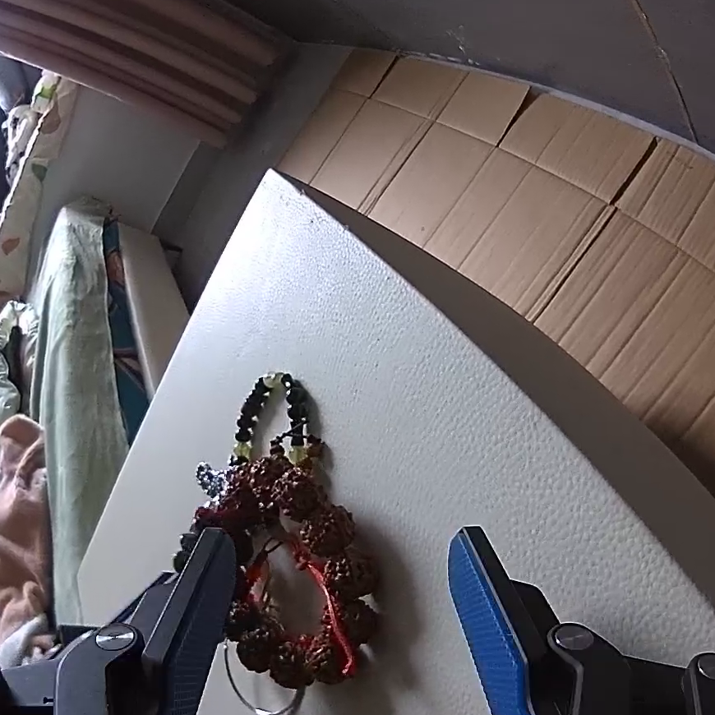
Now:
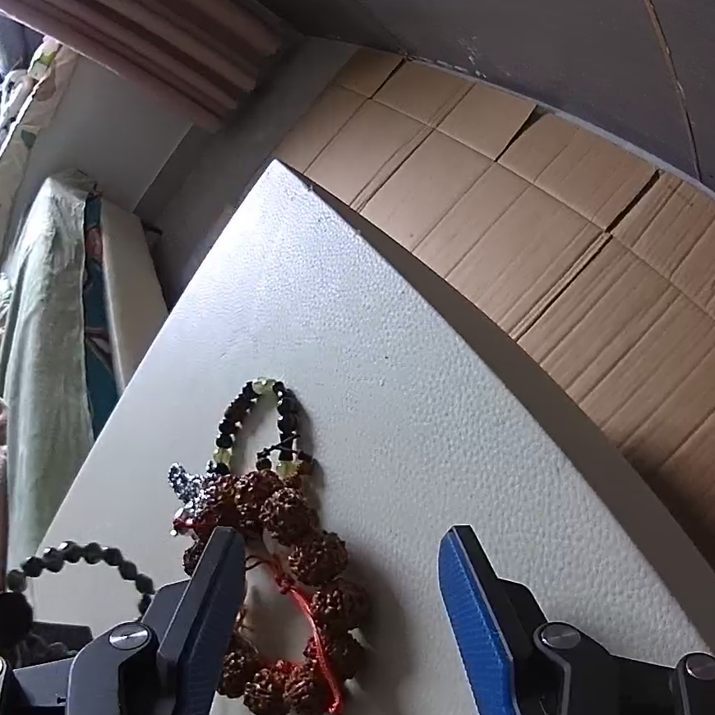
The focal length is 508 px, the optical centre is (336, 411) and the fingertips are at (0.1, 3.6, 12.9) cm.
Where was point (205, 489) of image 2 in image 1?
[229, 481]
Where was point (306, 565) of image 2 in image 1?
[315, 536]
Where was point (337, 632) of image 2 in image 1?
[348, 598]
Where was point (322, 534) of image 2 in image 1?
[330, 508]
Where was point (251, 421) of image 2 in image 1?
[266, 414]
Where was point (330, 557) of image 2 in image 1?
[338, 528]
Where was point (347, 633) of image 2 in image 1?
[358, 599]
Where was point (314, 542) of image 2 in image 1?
[321, 514]
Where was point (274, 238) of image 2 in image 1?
[274, 243]
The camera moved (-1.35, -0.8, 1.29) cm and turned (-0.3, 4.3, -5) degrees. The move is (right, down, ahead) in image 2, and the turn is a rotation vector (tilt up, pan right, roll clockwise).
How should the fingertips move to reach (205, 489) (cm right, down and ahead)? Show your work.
Match in image 1: (229, 481)
Lens distortion: small
Corrected for the turn = (229, 481) rotated by (0.3, -4.3, 5) degrees = (183, 468)
Shift in x = 183 - 205 = -22 px
Pixels from centre = 183 - 336 = -153 px
Depth = (focal length · move right - pixels from centre · move ahead) / shift = (508 · (-1.35) - (-153) · 1.29) / (-22) = (-685.8 - (-197.37)) / (-22) = -488.43 / (-22) = 22.2 cm
Right of the camera ≈ -5.9 cm
Down from the camera ≈ 3.5 cm
From the fingertips = (right, down, depth) - fingertips = (-5.9, 3.5, 22.2) - (0.1, 3.6, 12.9) = (-6.0, -0.1, 9.3) cm
Between the fingers? no
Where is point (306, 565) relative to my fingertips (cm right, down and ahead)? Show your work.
Match in image 1: (315, 536)
Lens distortion: small
Corrected for the turn = (315, 536) rotated by (0.3, -4.3, 5) degrees = (266, 530)
Shift in x = 266 - 306 = -40 px
Pixels from centre = 266 - 336 = -70 px
Depth = (focal length · move right - pixels from centre · move ahead) / shift = (508 · (-1.35) - (-70) · 1.29) / (-40) = (-685.8 - (-90.3)) / (-40) = -595.5 / (-40) = 14.9 cm
Right of the camera = (x - centre x) · depth / focal length = (306 - 336) · 14.9 / 508 = -0.9 cm
Down from the camera = (y - centre y) · depth / focal length = (565 - 411) · 14.9 / 508 = 4.5 cm
From the fingertips = (right, down, depth) - fingertips = (-0.9, 4.5, 14.9) - (0.1, 3.6, 12.9) = (-1.0, 0.9, 2.0) cm
Between the fingers? no
